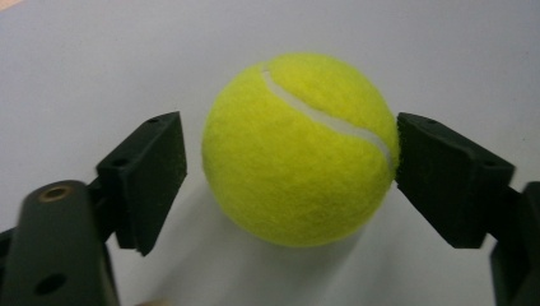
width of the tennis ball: 52 mm
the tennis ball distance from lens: 67 mm
